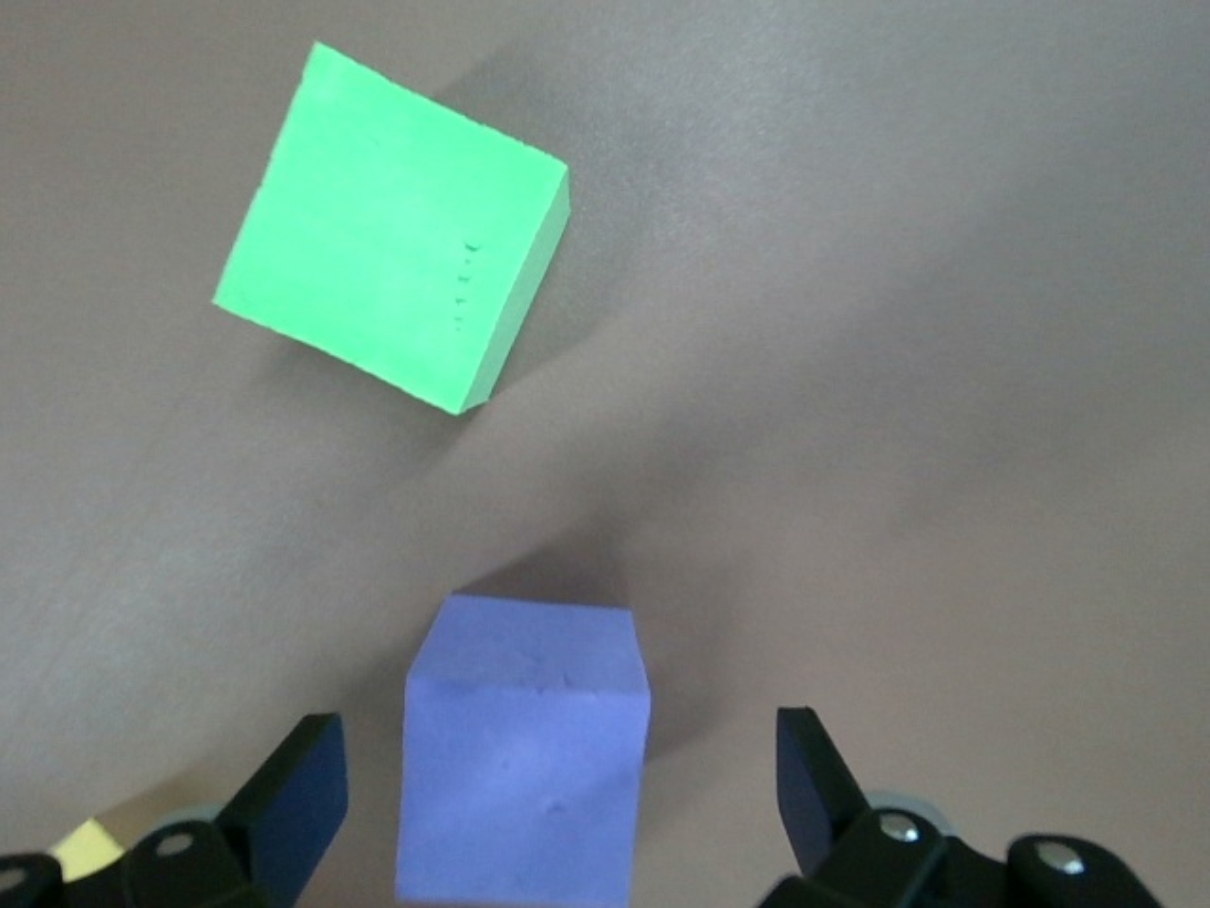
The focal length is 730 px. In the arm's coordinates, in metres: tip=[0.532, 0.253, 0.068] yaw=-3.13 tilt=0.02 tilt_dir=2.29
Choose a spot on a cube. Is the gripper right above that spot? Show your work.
Cube: pixel (401, 231)
Spot straight below the gripper: (563, 690)
Error right in the picture: about -0.034 m
Error up in the picture: about 0.109 m
Picture right, in the arm's axes = (cos(yaw), sin(yaw)) = (cos(-3.13), sin(-3.13)) = (-1.000, -0.012)
Picture up, in the arm's axes = (-sin(yaw), cos(yaw)) = (0.012, -1.000)
Move = error right * picture right + error up * picture up = -0.034 * (-1.000, -0.012) + 0.109 * (0.012, -1.000) = (0.035, -0.109) m
New position = tip + move = (0.532, 0.253) + (0.035, -0.109) = (0.567, 0.144) m
Distance to move = sqrt(0.035^2 + (-0.109)^2) = 0.114 m
Lined up (within 0.02 m)? 0.114 >= 0.02, so no
